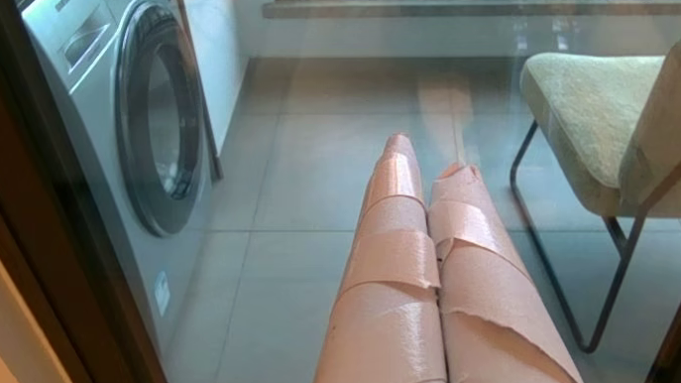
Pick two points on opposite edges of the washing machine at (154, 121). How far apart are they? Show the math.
Actual size ~ 17.3 cm
Endpoints: (75, 151), (203, 103)
Size in the image = sqrt((203 - 75)**2 + (151 - 103)**2) = 137 px
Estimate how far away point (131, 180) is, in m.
0.889
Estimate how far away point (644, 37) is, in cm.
69.7
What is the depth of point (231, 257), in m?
0.996
